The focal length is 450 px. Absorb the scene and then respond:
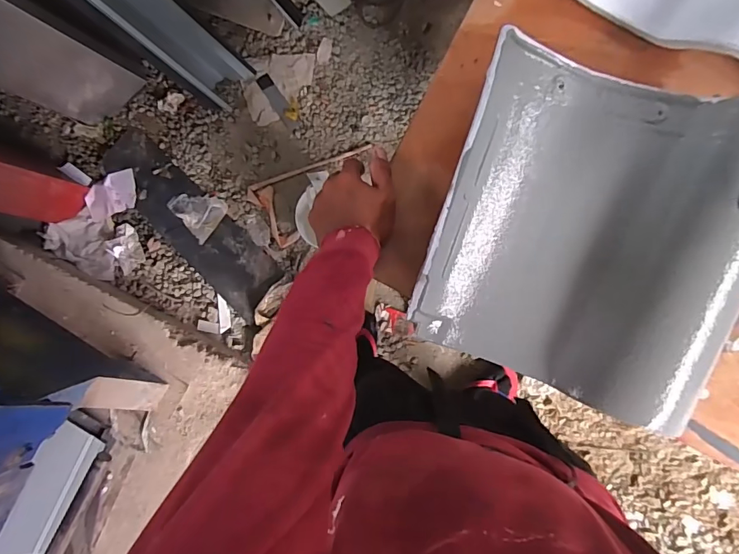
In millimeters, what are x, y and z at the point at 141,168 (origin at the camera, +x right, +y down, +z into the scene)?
(-745, -351, 1381)

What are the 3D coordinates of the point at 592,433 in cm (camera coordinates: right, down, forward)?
(61.0, 43.5, 130.5)

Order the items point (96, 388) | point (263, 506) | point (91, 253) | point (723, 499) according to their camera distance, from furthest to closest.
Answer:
point (91, 253), point (723, 499), point (96, 388), point (263, 506)

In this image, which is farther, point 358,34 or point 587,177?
point 358,34

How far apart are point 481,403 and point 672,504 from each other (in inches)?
22.06

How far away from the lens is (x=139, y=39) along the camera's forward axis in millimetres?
1171

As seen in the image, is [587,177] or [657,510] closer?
[587,177]

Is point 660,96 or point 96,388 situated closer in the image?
point 660,96

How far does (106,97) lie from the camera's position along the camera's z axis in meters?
1.50

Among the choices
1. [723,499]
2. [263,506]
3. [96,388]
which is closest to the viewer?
[263,506]

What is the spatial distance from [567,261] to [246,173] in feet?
3.59

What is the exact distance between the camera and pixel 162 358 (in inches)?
50.52

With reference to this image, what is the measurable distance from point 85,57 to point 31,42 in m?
0.15

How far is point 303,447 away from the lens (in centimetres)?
26.7

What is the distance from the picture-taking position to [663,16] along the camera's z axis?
0.48 metres

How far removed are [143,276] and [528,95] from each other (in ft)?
4.32

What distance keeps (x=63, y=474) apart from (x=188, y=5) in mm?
1403

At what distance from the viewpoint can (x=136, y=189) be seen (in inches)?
54.30

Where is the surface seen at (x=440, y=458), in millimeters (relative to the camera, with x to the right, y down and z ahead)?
(61, 161, 404)

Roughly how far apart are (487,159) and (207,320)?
45.04 inches

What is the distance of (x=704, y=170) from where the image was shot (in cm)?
46.6

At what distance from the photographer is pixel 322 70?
1335mm

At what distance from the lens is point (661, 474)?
1288 millimetres
